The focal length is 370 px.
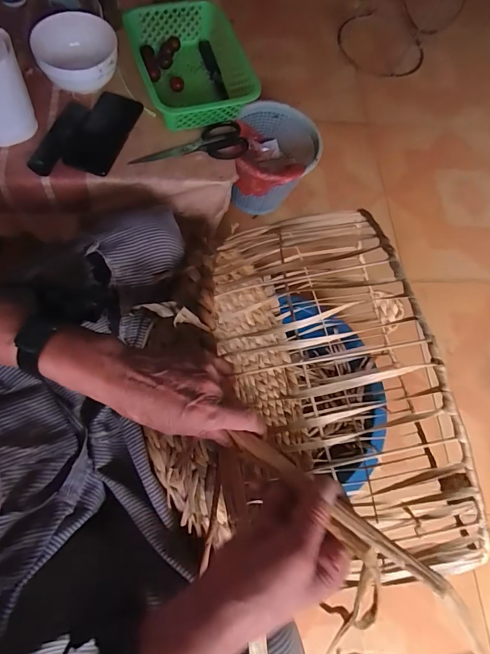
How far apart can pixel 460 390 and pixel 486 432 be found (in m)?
0.113

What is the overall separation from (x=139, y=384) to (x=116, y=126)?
0.477 metres

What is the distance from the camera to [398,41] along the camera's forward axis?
52.34 inches

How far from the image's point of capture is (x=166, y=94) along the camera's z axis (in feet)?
2.128

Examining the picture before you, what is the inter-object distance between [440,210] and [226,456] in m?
1.149

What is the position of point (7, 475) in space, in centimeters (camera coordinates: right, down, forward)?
(-24.0, 14.7, 36.0)

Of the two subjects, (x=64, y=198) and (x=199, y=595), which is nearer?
(x=199, y=595)

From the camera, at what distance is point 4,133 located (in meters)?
0.506

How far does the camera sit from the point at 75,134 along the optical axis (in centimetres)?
56.2

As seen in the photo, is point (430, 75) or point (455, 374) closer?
point (455, 374)

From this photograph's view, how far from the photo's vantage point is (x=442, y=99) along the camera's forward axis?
4.352ft

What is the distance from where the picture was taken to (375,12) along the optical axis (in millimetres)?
1358

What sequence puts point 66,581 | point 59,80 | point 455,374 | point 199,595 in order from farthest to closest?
point 455,374, point 59,80, point 66,581, point 199,595

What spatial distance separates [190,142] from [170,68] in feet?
0.563

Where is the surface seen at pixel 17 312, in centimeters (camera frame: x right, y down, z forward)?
(-22.0, -1.5, 33.5)

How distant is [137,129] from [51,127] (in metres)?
0.138

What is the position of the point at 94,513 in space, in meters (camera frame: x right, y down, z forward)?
(-0.187, 0.226, 0.455)

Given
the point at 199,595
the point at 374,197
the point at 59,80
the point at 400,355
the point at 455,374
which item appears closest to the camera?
the point at 199,595

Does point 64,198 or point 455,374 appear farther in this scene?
point 455,374

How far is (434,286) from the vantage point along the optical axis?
1.160 metres

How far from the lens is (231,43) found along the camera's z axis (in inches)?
26.47

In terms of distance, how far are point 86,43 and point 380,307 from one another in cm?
74.2

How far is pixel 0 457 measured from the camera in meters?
0.356
